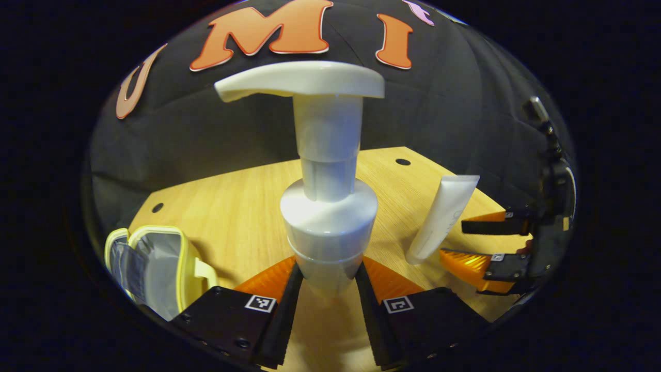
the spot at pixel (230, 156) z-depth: 0.444 metres
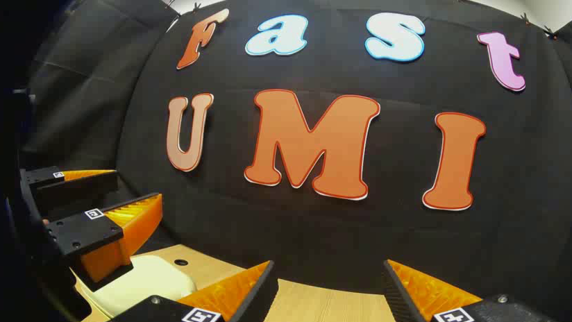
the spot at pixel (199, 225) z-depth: 0.770 metres
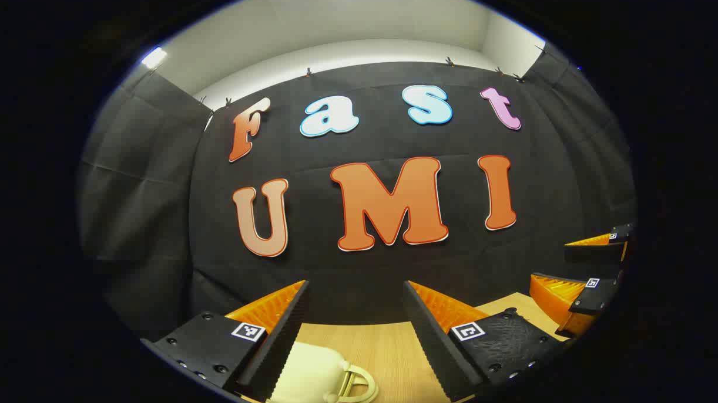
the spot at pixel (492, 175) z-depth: 0.596 metres
